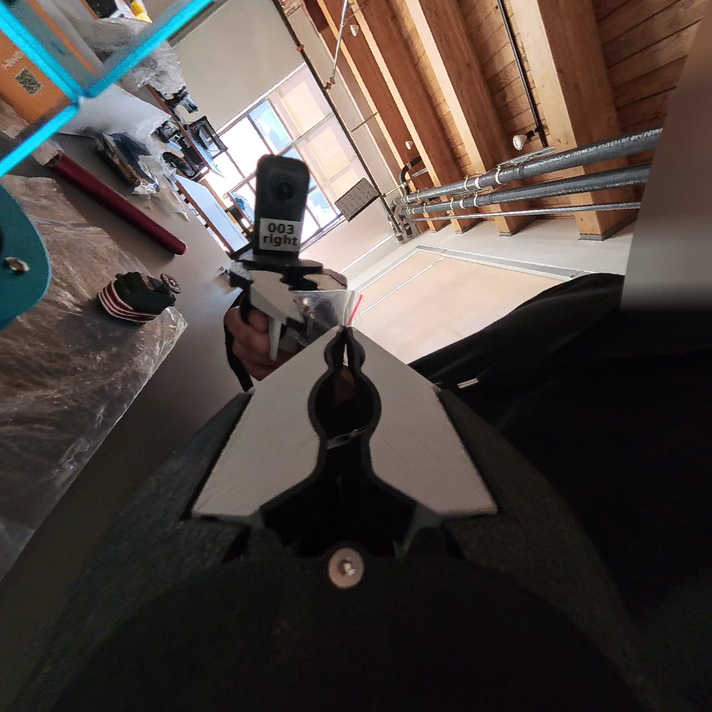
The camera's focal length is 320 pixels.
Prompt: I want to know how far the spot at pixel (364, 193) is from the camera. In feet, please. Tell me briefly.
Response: It's 8.7 ft away.

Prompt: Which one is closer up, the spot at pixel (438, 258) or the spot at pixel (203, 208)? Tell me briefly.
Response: The spot at pixel (203, 208) is nearer the lens.

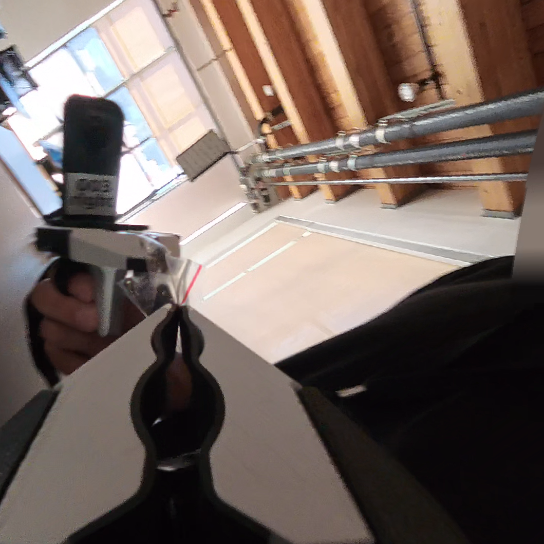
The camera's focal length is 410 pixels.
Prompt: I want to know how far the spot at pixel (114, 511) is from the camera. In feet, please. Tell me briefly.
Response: It's 0.2 ft away.

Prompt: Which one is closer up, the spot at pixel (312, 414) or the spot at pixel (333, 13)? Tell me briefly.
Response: The spot at pixel (312, 414) is nearer the lens.

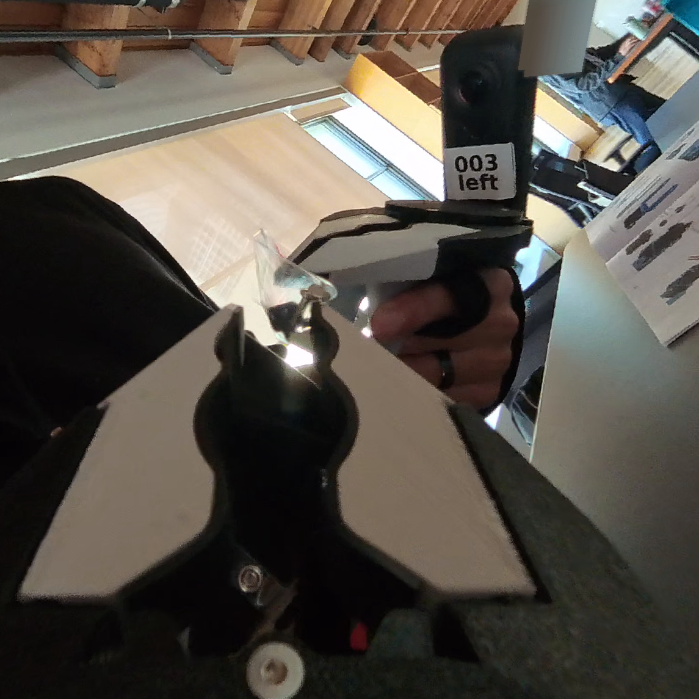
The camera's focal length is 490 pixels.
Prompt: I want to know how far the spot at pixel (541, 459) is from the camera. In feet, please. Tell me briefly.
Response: It's 1.1 ft away.

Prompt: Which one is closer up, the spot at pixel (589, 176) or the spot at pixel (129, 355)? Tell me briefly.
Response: The spot at pixel (129, 355) is nearer the lens.

